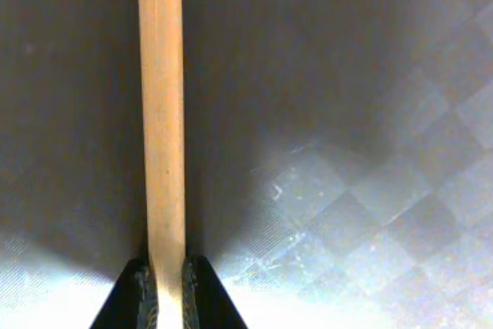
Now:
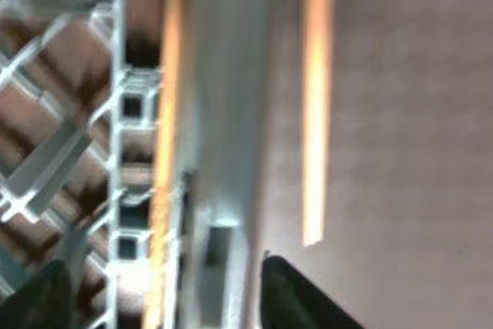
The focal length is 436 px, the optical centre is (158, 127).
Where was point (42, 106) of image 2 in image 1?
out of view
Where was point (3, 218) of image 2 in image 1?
out of view
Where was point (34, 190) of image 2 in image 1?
out of view
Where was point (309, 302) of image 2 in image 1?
on the gripper
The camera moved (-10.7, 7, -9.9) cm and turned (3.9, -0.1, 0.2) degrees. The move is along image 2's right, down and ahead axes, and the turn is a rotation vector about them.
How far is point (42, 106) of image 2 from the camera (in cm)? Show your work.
Match in image 1: out of view, so can't triangulate
Depth: about 19.9 cm
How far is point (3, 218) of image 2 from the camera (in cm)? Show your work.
Match in image 1: out of view, so can't triangulate
Depth: about 21.3 cm
